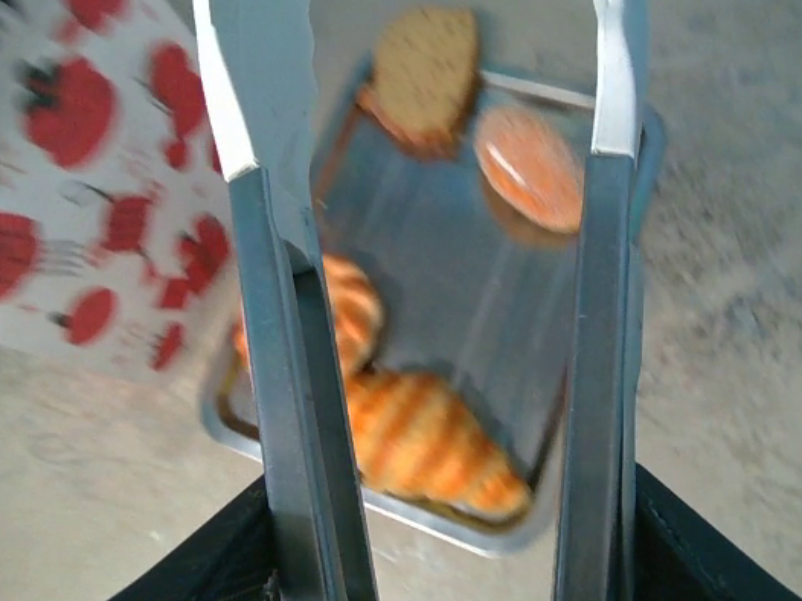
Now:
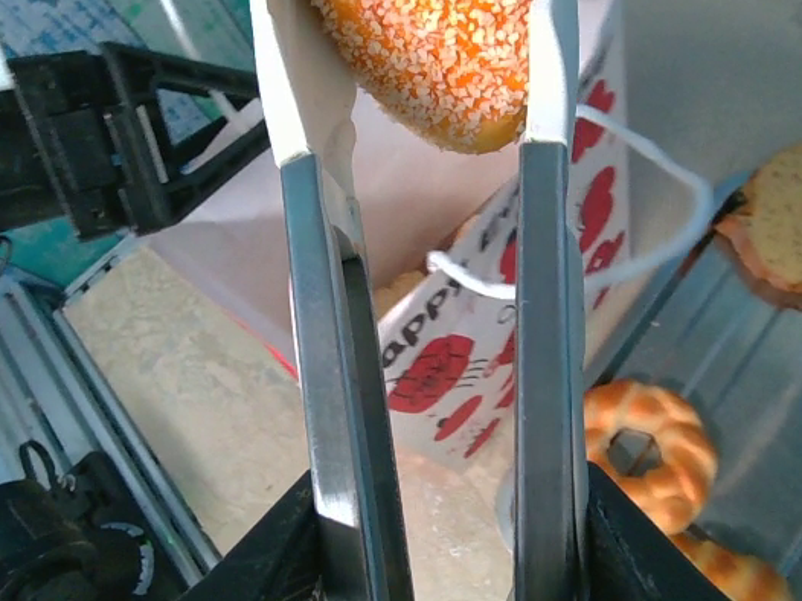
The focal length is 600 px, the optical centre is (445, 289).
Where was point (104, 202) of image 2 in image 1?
moved
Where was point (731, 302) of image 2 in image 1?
[382, 166]
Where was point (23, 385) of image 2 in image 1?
out of view
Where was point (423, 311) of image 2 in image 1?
out of view
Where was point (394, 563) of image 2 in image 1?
on the gripper
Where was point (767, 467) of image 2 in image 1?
[432, 297]
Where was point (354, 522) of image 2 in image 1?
moved
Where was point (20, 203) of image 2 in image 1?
moved
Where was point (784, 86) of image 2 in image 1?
out of view
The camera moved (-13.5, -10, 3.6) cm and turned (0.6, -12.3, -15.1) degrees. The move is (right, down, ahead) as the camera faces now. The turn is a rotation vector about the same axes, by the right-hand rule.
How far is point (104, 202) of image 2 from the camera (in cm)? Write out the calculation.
Match in image 1: it moved, so can't triangulate
Estimated depth ~ 21.8 cm
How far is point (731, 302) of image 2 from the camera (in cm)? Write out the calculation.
Match in image 1: (382, 166)
Lens distortion: small
Corrected for the turn = (382, 166) rotated by (-0.6, 12.3, 15.1) degrees = (543, 177)
Shift in x = 543 - 731 = -188 px
Pixels from centre = 543 - 445 = 98 px
Depth = (focal length * move right - pixels from centre * move ahead) / shift = (600 * (-13.5) - 98 * 3.6) / (-188) = (-8100 - 352.8) / (-188) = -8452.8 / (-188) = 45.0 cm
